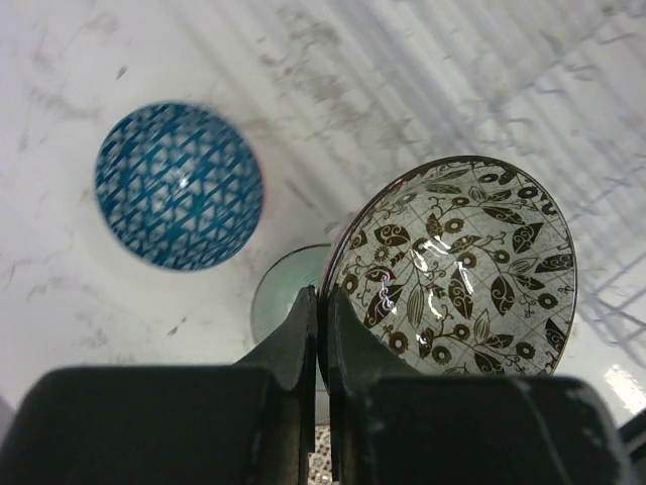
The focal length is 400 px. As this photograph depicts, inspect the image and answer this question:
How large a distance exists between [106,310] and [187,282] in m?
0.08

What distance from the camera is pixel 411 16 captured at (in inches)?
13.08

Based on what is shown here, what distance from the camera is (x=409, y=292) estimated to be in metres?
0.20

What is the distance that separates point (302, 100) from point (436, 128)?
0.12 metres

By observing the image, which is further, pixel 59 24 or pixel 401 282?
pixel 59 24

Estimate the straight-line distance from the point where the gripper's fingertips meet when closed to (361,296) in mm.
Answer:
40

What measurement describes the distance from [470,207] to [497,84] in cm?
21.1

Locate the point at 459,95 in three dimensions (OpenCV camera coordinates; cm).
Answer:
(11.2, -12.7, 33.7)

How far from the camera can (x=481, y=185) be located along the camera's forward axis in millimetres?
168

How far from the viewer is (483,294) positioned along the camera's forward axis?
0.20 metres

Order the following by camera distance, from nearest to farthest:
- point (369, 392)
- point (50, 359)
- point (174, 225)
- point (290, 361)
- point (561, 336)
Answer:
point (369, 392) → point (290, 361) → point (561, 336) → point (174, 225) → point (50, 359)

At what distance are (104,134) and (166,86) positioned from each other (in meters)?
0.07

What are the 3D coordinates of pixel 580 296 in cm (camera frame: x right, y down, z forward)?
(22.4, 4.7, 34.9)

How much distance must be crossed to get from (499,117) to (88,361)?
17.01 inches

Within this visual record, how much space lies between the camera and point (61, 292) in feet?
1.19

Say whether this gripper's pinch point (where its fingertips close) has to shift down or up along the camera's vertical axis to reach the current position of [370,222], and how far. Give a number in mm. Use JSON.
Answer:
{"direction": "up", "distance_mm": 28}

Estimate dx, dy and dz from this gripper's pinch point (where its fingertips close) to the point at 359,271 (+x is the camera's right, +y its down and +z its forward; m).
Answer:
(0.016, -0.006, 0.033)

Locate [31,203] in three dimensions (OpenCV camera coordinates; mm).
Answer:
(-270, -37, 356)

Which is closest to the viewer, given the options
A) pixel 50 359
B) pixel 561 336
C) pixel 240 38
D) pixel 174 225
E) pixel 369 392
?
pixel 369 392

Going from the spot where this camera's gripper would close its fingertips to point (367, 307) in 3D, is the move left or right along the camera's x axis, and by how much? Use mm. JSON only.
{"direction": "right", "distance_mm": 20}

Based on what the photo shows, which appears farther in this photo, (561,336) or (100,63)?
(100,63)

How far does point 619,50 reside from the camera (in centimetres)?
33.0

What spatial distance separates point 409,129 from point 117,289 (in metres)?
0.30

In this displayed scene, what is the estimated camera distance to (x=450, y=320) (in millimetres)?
198

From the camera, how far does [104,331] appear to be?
365mm

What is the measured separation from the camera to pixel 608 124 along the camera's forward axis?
33.5 cm

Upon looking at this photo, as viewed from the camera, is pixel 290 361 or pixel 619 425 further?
pixel 619 425
